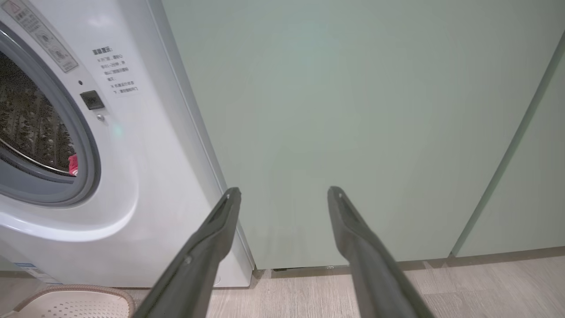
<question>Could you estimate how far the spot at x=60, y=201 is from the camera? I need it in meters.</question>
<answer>0.39 m from the camera.</answer>
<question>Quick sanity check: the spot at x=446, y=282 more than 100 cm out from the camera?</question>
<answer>No</answer>
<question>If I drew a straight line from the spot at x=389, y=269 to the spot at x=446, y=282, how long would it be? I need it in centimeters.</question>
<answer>Close to 62 cm.</answer>
